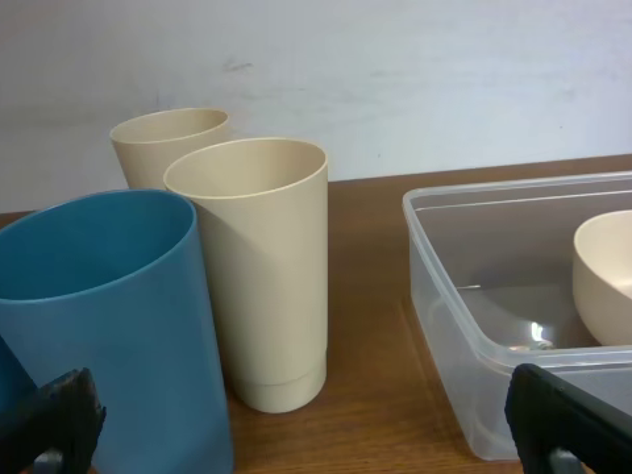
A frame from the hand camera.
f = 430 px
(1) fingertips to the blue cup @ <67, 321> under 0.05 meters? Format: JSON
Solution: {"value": false}
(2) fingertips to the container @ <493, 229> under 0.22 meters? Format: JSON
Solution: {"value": false}
